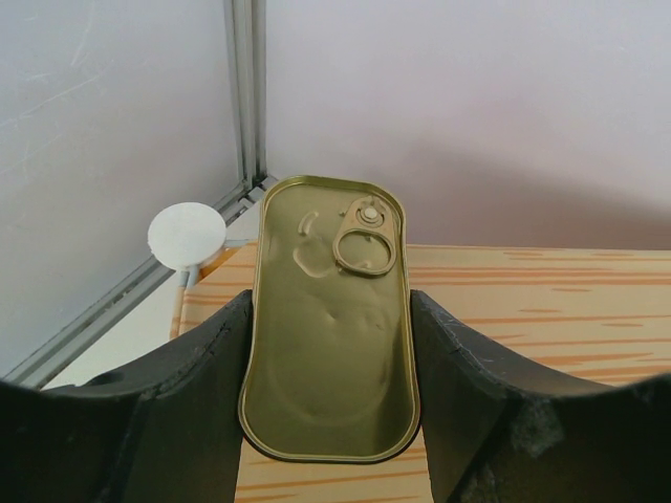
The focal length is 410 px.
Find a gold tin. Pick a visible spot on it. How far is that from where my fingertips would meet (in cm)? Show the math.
Where the fingertips would meet: at (332, 303), depth ≈ 14.9 cm
Gold tin: at (329, 395), depth ≈ 12.0 cm
Forward = object depth - fingertip depth = 12.0 - 14.9 = -2.9 cm
Right of the fingertips ≈ 0.0 cm
Down from the fingertips ≈ 2.4 cm
Total distance = √(forward² + right² + down²) = √((-2.9)² + 0.0² + 2.4²) = 3.8 cm
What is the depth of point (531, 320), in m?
0.203
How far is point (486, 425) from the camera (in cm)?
7.1
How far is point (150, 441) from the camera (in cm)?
6.2
